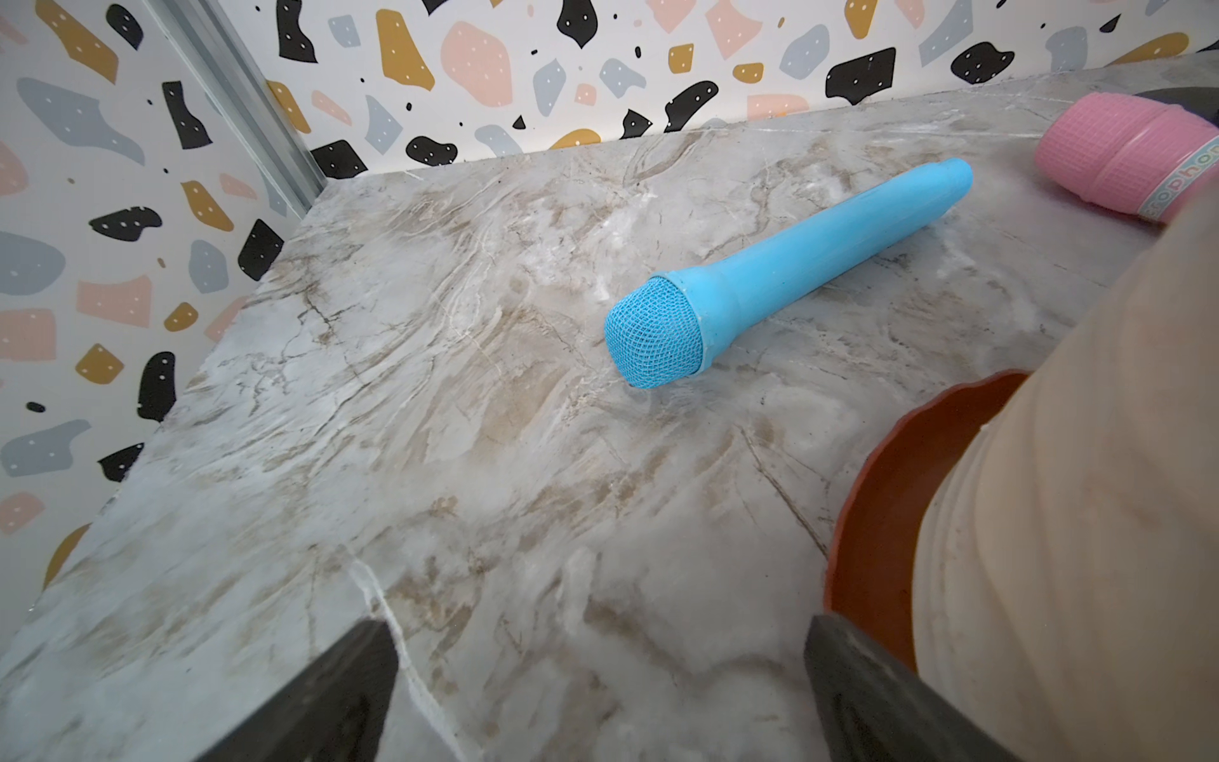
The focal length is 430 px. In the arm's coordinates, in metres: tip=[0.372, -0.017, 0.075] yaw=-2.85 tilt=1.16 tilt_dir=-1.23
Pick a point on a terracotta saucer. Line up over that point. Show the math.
Terracotta saucer: at (870, 573)
Going straight down, the gripper lands at: (624, 685)
Error right in the image: about 0.089 m
Error up in the image: about 0.029 m
Image right, in the arm's axes = (cos(yaw), sin(yaw)) = (cos(-2.85), sin(-2.85)) = (-0.958, -0.287)
Image up, in the arm's axes = (-sin(yaw), cos(yaw)) = (0.287, -0.958)
Move = error right * image right + error up * image up = 0.089 * (-0.958, -0.287) + 0.029 * (0.287, -0.958) = (-0.077, -0.053) m
New position = tip + move = (0.372, -0.017) + (-0.077, -0.053) = (0.295, -0.070) m
Length of the move = sqrt((-0.077)^2 + (-0.053)^2) = 0.093 m
Lined up before the move (within 0.02 m)? 0.093 >= 0.02, so no
